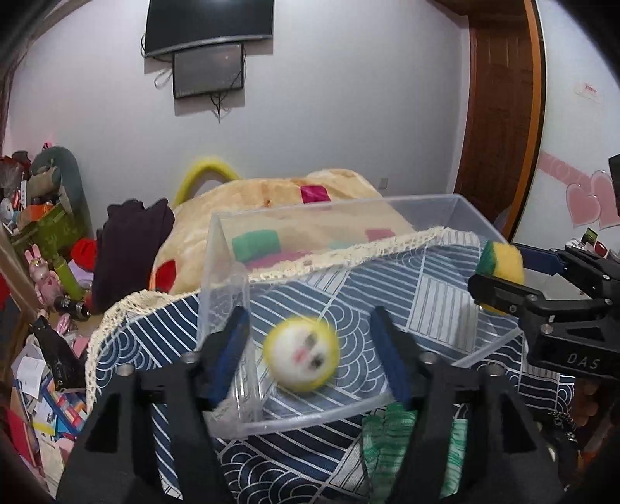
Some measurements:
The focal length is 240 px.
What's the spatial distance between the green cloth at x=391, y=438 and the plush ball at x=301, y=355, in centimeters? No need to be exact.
The green cloth at x=391, y=438 and the plush ball at x=301, y=355 are 8 centimeters apart.

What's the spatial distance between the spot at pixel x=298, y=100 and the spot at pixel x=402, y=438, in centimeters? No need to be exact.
The spot at pixel x=298, y=100 and the spot at pixel x=402, y=438 are 153 centimeters apart.

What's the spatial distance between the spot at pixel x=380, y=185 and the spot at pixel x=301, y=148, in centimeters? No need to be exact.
The spot at pixel x=380, y=185 and the spot at pixel x=301, y=148 are 73 centimeters apart.

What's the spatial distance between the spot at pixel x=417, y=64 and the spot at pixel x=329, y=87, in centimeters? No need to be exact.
The spot at pixel x=417, y=64 and the spot at pixel x=329, y=87 are 79 centimeters apart.

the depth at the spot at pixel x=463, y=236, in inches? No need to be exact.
The spot at pixel x=463, y=236 has a depth from the camera of 9 inches.

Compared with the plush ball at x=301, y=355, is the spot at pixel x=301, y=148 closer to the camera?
No.

